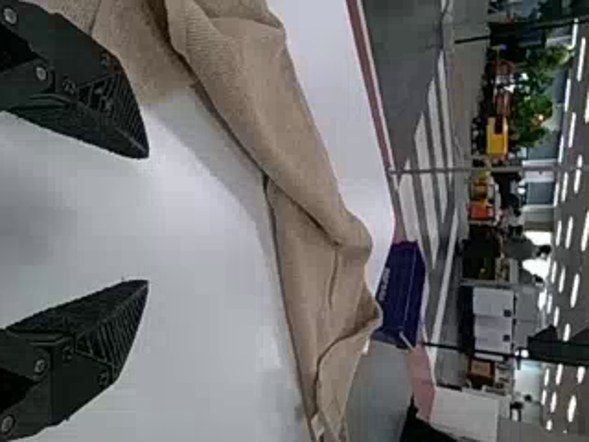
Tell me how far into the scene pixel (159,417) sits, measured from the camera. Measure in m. 0.272 m
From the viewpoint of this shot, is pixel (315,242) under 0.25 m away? no
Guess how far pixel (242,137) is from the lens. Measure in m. 0.305 m
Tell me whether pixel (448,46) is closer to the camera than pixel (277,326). no
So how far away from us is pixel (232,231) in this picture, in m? 0.340 m
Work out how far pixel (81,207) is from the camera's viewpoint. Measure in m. 0.218 m
